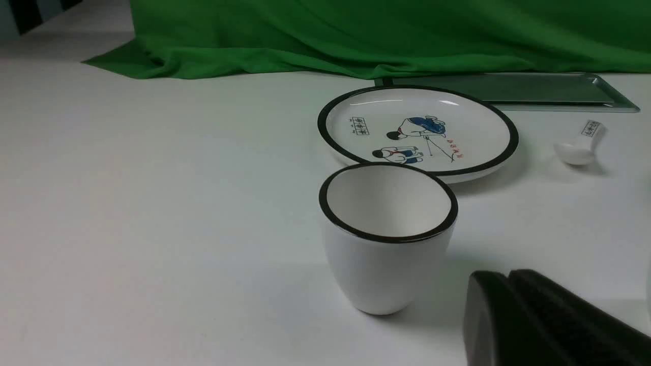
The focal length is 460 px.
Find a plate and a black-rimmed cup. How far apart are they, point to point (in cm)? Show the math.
Plate: at (425, 127), depth ≈ 48.3 cm
Black-rimmed cup: at (389, 207), depth ≈ 29.5 cm
Gap in the image plane ≈ 9.9 cm
Depth gap = 48.3 − 29.5 = 18.8 cm
Total distance = √(gap in the image plane² + depth gap²) = √(9.9² + 18.8²) = 21.2 cm
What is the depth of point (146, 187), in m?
0.403
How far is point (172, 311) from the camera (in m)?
0.291
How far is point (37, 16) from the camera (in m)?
0.846
